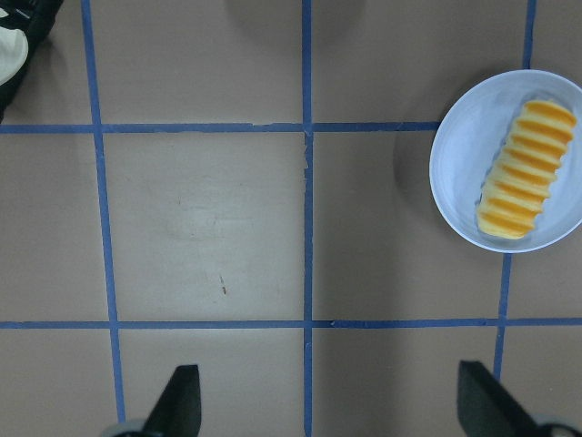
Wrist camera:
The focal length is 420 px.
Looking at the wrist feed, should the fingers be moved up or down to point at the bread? up
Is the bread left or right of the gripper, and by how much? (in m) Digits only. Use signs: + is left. -0.235
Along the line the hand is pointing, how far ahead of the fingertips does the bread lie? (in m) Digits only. 0.293
